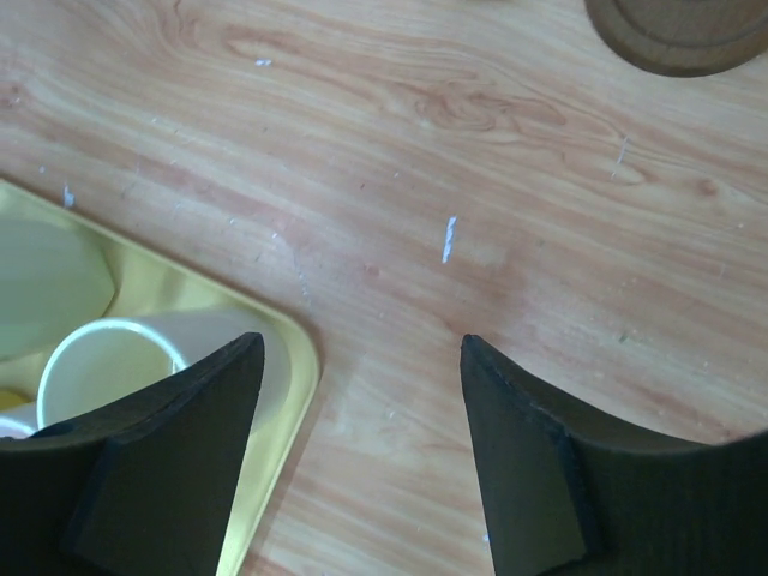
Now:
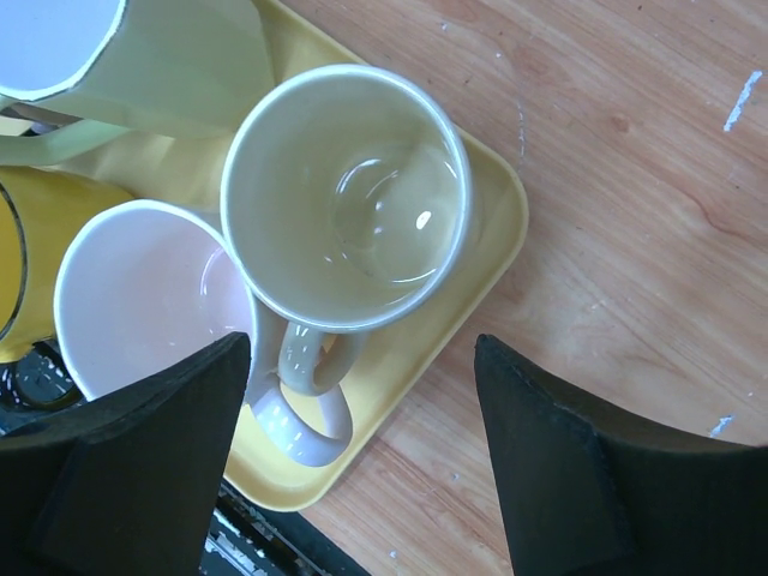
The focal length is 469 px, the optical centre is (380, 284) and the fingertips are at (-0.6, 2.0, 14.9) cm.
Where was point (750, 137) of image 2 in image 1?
[462, 264]
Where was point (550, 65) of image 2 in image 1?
[312, 236]
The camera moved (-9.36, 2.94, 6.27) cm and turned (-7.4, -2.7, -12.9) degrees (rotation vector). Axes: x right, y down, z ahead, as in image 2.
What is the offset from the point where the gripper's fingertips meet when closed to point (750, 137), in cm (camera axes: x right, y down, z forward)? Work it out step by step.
Same point in image 1: (462, 264)
Lens distortion: small
With the camera's turn undone = (462, 264) rotated by (7.4, 2.7, 12.9) degrees = (495, 225)
Disparity in x = 495 − 750 = -255 px
Pixels from centre = 495 − 380 = 115 px
Depth = (focal length × move right − pixels from centre × move ahead) / disparity = (469 × (-9.36) − 115 × 6.27) / (-255) = (-4389.84 − 721.05) / (-255) = -5110.89 / (-255) = 20.0 cm
Right of the camera ≈ 16.0 cm
Down from the camera ≈ -6.4 cm
Offset = (right, down, depth) − fingertips = (16.0, -6.4, 20.0) − (-0.6, 2.0, 14.9) = (16.6, -8.4, 5.1) cm
Between the fingers? no
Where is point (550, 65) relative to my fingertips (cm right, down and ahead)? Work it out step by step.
Same point in image 1: (312, 236)
Lens distortion: small
With the camera's turn undone = (312, 236) rotated by (7.4, 2.7, 12.9) degrees = (352, 163)
Disparity in x = 352 − 550 = -198 px
Pixels from centre = 352 − 380 = -28 px
Depth = (focal length × move right − pixels from centre × move ahead) / disparity = (469 × (-9.36) − (-28) × 6.27) / (-198) = (-4389.84 − (-175.56)) / (-198) = -4214.28 / (-198) = 21.3 cm
Right of the camera ≈ 7.8 cm
Down from the camera ≈ -10.1 cm
Offset = (right, down, depth) − fingertips = (7.8, -10.1, 21.3) − (-0.6, 2.0, 14.9) = (8.4, -12.1, 6.4) cm
Between the fingers? no
